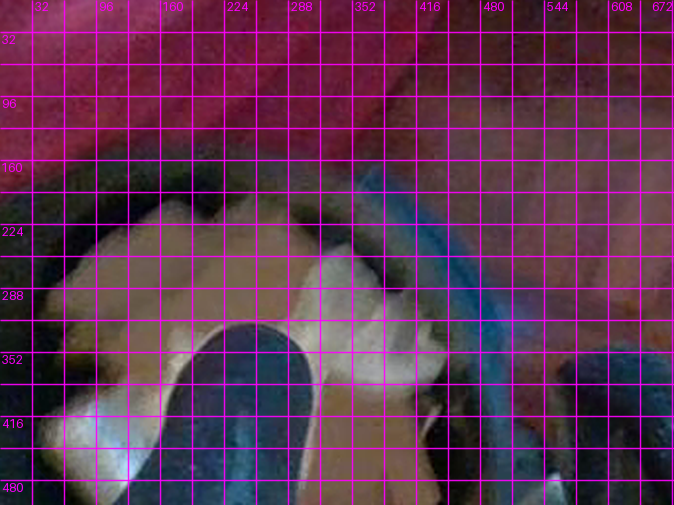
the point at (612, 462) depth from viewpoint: 3.1 in
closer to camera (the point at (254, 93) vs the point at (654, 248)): the point at (254, 93)
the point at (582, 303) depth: 25.1 in
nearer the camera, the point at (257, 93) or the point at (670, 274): the point at (257, 93)
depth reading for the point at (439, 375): 18.2 in
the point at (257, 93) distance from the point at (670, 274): 15.2 in
